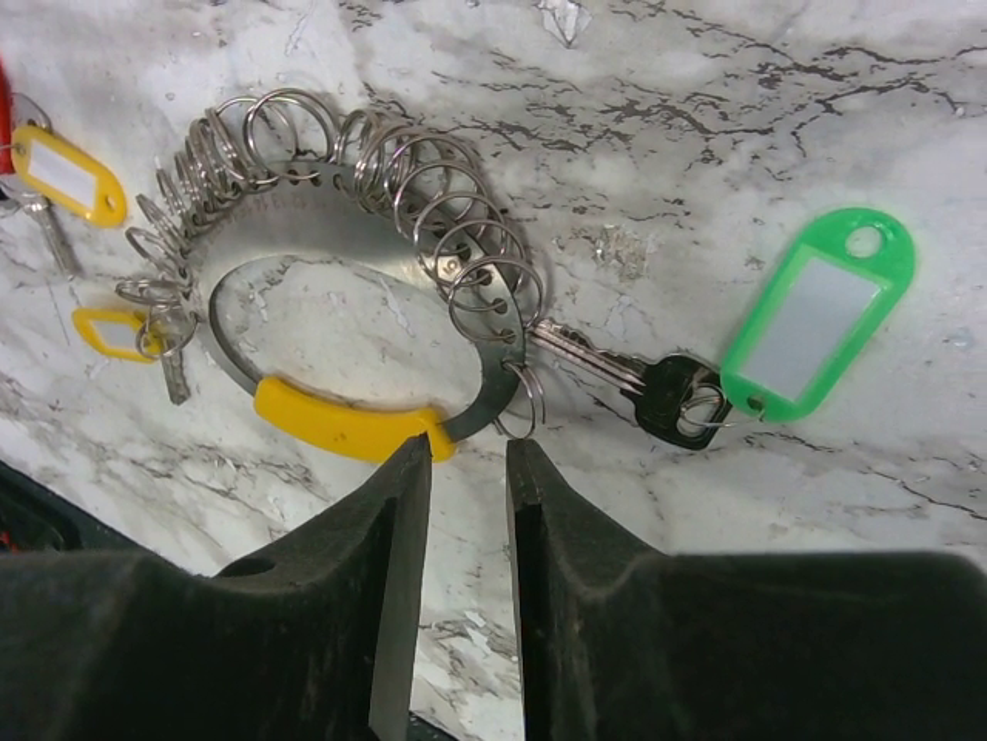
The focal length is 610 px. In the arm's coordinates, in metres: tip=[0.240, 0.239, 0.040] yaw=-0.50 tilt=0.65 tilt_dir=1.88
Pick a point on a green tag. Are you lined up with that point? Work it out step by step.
Green tag: pixel (844, 274)
Spot straight below the gripper: (511, 406)
Offset right in the picture ~ 0.071 m
Offset up in the picture ~ 0.047 m
Picture right, in the arm's axes = (cos(yaw), sin(yaw)) = (cos(-0.50), sin(-0.50)) = (0.878, -0.479)
Picture up, in the arm's axes = (-sin(yaw), cos(yaw)) = (0.479, 0.878)
Move = offset right * picture right + offset up * picture up = 0.071 * (0.878, -0.479) + 0.047 * (0.479, 0.878) = (0.085, 0.007) m
Target = tip + move = (0.240, 0.239) + (0.085, 0.007) = (0.325, 0.246) m
Distance to move = sqrt(0.085**2 + 0.007**2) = 0.085 m
Lined up (within 0.02 m)? 0.085 >= 0.02, so no
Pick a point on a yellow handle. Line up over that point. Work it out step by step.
Yellow handle: pixel (358, 433)
Spot straight below the gripper: (511, 406)
Offset right in the picture ~ -0.053 m
Offset up in the picture ~ -0.022 m
Picture right, in the arm's axes = (cos(yaw), sin(yaw)) = (cos(-0.50), sin(-0.50)) = (0.878, -0.479)
Picture up, in the arm's axes = (-sin(yaw), cos(yaw)) = (0.479, 0.878)
Move = offset right * picture right + offset up * picture up = -0.053 * (0.878, -0.479) + (-0.022) * (0.479, 0.878) = (-0.057, 0.006) m
Target = tip + move = (0.240, 0.239) + (-0.057, 0.006) = (0.183, 0.245) m
Distance to move = sqrt((-0.057)**2 + 0.006**2) = 0.057 m
Already lined up (within 0.02 m)? 0.057 >= 0.02, so no
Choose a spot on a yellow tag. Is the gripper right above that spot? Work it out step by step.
Yellow tag: pixel (56, 169)
Spot straight below the gripper: (511, 406)
Offset right in the picture ~ -0.176 m
Offset up in the picture ~ 0.053 m
Picture right, in the arm's axes = (cos(yaw), sin(yaw)) = (cos(-0.50), sin(-0.50)) = (0.878, -0.479)
Picture up, in the arm's axes = (-sin(yaw), cos(yaw)) = (0.479, 0.878)
Move = offset right * picture right + offset up * picture up = -0.176 * (0.878, -0.479) + 0.053 * (0.479, 0.878) = (-0.129, 0.131) m
Target = tip + move = (0.240, 0.239) + (-0.129, 0.131) = (0.111, 0.370) m
Distance to move = sqrt((-0.129)**2 + 0.131**2) = 0.184 m
Lined up (within 0.02 m)? 0.184 >= 0.02, so no
